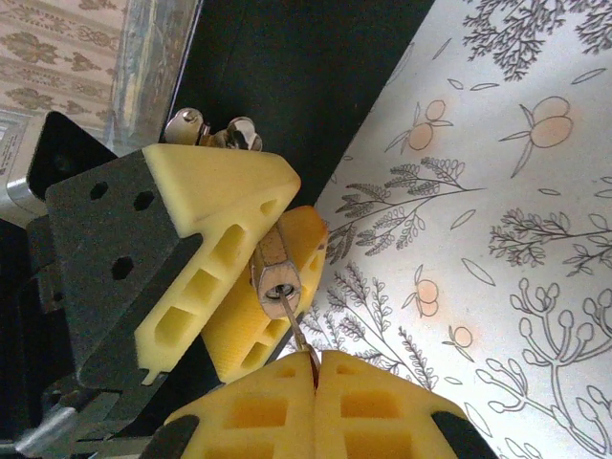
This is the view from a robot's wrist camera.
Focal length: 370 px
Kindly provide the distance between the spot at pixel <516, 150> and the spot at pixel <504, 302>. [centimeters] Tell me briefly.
Straight line: 4.8 cm.
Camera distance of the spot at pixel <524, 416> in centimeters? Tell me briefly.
It's roughly 10.9 cm from the lens.
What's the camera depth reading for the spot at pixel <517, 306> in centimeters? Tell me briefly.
Depth: 11.2 cm.
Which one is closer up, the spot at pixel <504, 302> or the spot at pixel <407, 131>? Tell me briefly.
The spot at pixel <504, 302> is in front.
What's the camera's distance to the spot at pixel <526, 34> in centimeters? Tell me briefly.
Around 11.6 cm.
